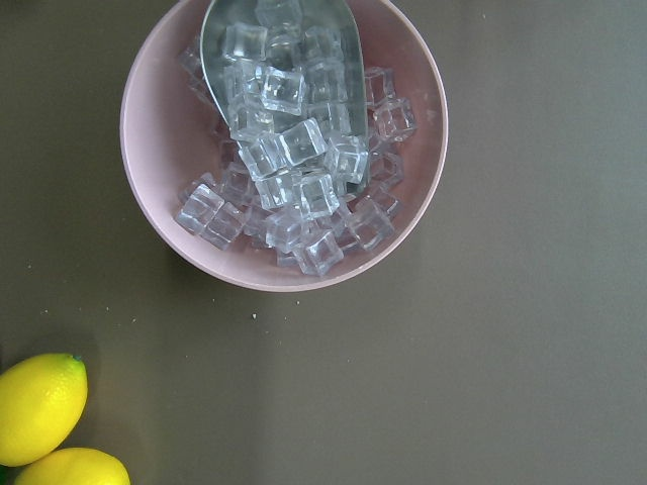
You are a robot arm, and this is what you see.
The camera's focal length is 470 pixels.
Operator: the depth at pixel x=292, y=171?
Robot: The camera sees pixel x=292, y=171 at a depth of 11.6 inches.
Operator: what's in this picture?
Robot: a pink bowl of clear ice cubes with a metal scoop in it sits on a grey-brown surface, with two yellow lemons at the lower left.
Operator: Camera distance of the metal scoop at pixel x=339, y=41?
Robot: The camera is separated from the metal scoop at pixel x=339, y=41 by 11.3 inches.
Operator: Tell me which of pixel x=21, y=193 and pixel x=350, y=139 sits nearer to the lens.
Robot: Pixel x=21, y=193 and pixel x=350, y=139 differ in depth, and the closer of them is pixel x=350, y=139.
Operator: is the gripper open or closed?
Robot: can't tell, no gripper is visible
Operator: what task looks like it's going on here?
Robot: it looks like ice cubes are being scooped from a bowl, maybe for a drink.
